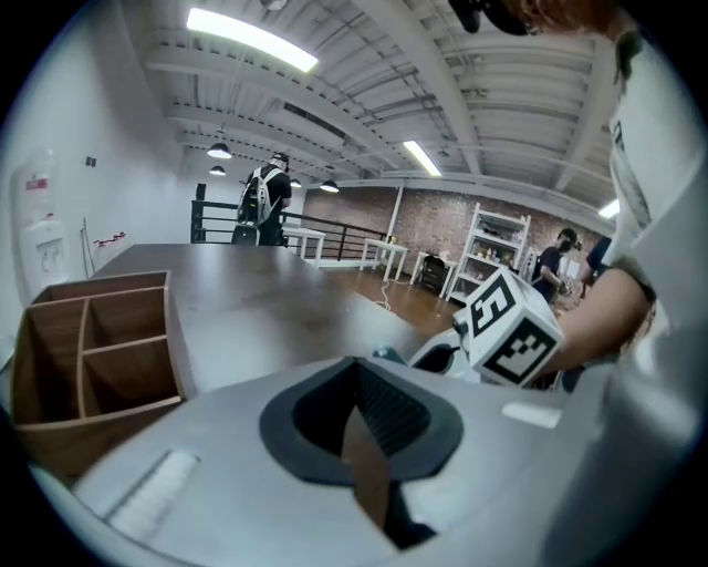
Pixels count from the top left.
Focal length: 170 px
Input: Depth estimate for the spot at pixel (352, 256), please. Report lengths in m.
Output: 4.749m
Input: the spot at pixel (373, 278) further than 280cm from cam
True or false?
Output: true
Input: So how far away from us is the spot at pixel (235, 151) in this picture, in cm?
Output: 387.6cm
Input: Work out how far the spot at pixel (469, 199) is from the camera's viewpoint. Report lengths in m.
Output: 3.248m
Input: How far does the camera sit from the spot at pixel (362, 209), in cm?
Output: 526.9cm
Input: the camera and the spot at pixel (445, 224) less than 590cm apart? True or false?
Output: true
